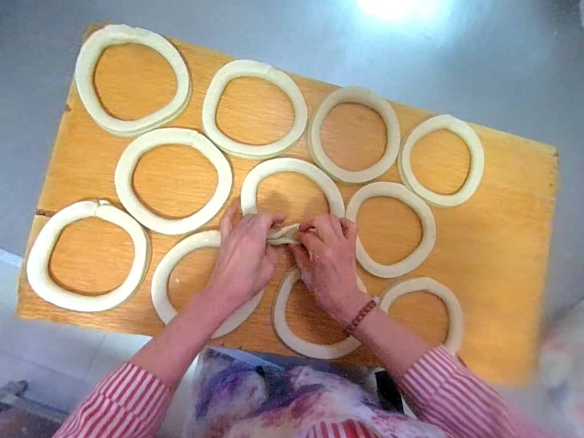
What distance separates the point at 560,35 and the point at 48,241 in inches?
38.81

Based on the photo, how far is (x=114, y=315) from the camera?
41.1 centimetres

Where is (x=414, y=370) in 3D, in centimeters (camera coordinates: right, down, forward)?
(13.4, 16.6, 32.1)

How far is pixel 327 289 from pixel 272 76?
0.326 m

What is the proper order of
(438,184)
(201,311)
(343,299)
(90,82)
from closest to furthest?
(201,311) < (343,299) < (90,82) < (438,184)

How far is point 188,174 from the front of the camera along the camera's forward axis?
1.409 feet

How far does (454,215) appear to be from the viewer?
520mm

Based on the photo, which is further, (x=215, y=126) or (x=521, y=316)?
(x=521, y=316)

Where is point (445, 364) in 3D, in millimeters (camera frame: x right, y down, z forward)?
(167, 159, 319)

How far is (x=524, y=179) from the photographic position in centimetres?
51.6

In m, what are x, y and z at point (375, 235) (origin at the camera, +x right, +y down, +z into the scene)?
(0.142, 0.029, 0.501)

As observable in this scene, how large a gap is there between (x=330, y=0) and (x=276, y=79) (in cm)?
48.6

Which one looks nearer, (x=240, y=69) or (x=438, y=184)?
(x=240, y=69)

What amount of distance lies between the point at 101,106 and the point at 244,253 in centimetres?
29.9

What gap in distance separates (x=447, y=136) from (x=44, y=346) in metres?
1.682

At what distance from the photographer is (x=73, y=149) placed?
0.412 metres

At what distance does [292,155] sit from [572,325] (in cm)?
58.4

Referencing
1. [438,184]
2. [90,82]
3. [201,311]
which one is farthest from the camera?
[438,184]

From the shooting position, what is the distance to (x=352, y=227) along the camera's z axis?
40.2 centimetres

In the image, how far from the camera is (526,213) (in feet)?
1.687

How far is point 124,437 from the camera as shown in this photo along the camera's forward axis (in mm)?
248

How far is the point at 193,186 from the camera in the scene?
1.412ft
